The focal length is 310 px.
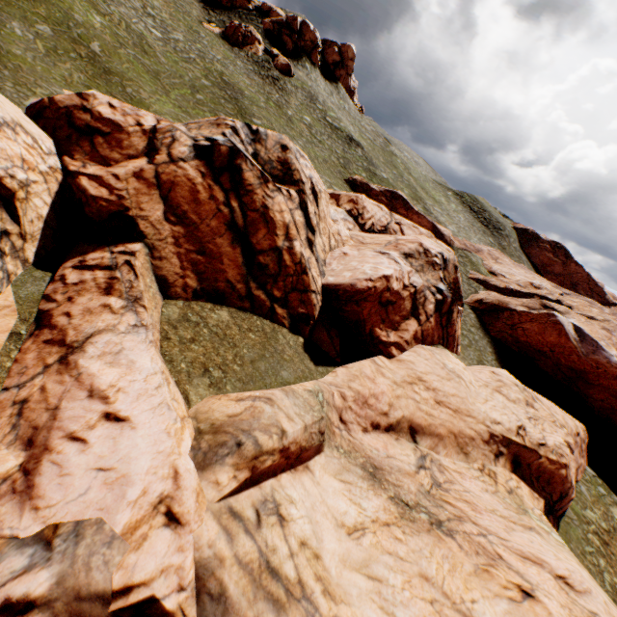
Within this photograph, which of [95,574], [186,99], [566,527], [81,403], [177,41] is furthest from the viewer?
[177,41]

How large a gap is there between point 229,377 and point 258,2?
245 feet

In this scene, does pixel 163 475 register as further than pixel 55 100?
No

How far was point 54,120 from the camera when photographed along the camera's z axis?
14.2m

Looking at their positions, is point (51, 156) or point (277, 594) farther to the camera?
point (51, 156)

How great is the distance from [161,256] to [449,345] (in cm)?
2192

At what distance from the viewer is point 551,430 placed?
19.5 m

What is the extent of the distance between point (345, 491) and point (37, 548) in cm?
926

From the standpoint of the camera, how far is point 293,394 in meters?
13.4

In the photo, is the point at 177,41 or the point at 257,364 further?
the point at 177,41

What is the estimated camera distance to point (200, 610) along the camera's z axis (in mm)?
7230

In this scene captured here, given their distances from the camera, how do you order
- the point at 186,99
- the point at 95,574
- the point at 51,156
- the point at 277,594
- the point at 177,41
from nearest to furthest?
the point at 95,574 < the point at 277,594 < the point at 51,156 < the point at 186,99 < the point at 177,41

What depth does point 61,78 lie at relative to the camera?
822 inches

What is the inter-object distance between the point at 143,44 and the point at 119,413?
37.7m

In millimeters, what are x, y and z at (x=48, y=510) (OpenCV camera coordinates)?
(-6191, 4813, 7352)

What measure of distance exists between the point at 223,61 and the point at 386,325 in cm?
4398

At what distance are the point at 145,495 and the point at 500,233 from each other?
73227 mm

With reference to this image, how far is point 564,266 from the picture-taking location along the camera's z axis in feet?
216

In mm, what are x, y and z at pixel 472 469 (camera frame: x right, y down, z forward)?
(8542, 8391, 16031)

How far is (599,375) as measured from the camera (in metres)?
29.5

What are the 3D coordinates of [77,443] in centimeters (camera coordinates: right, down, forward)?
(-645, 378, 862)

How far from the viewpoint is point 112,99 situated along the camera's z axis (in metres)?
15.4

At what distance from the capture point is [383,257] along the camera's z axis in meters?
22.3
